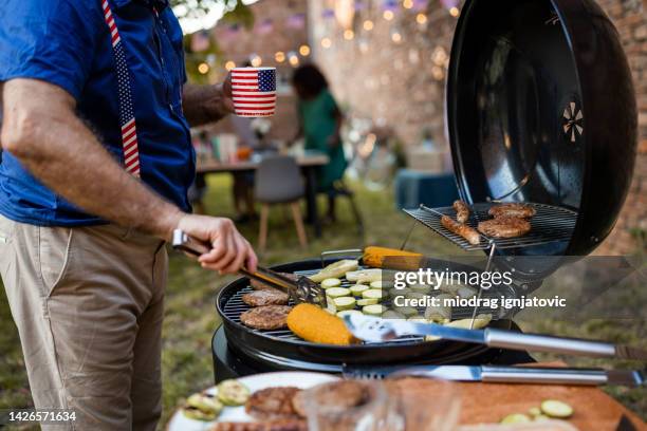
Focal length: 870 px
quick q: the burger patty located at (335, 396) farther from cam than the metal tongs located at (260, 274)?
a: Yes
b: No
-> b: No
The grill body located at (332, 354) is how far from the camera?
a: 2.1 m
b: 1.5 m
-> b: 1.5 m
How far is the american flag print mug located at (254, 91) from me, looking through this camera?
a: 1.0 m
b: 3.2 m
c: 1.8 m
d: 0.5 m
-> c: 1.8 m
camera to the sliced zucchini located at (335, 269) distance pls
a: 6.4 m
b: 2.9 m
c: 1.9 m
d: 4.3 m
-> c: 1.9 m
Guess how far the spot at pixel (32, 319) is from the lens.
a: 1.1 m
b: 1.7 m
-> b: 1.7 m
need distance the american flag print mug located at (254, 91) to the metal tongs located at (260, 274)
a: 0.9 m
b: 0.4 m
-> b: 0.4 m
